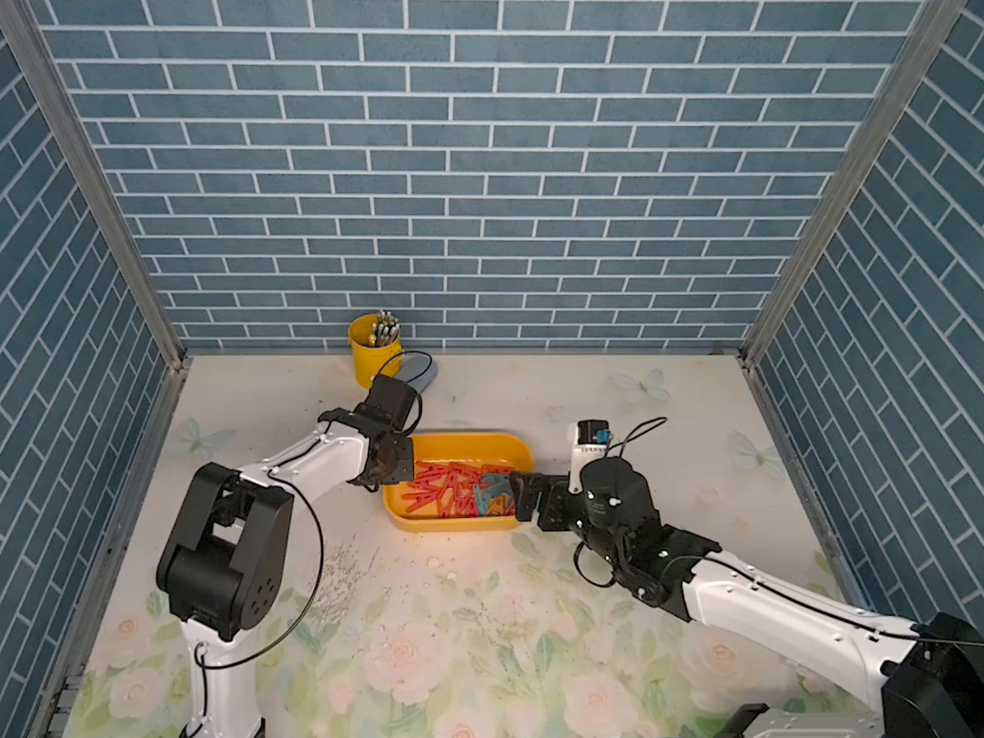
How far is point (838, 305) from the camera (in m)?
1.014
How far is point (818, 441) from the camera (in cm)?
106.6
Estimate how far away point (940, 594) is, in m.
0.807
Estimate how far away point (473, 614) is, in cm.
89.3
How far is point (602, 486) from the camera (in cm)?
63.7
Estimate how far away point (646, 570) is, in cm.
62.6
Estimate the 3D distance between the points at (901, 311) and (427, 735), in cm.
89.0
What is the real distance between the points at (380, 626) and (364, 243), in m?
0.637
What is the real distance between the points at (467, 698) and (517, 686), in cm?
7.0
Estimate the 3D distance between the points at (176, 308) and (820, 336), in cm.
118.4
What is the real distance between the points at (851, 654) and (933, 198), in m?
0.681
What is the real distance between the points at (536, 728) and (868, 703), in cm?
44.0
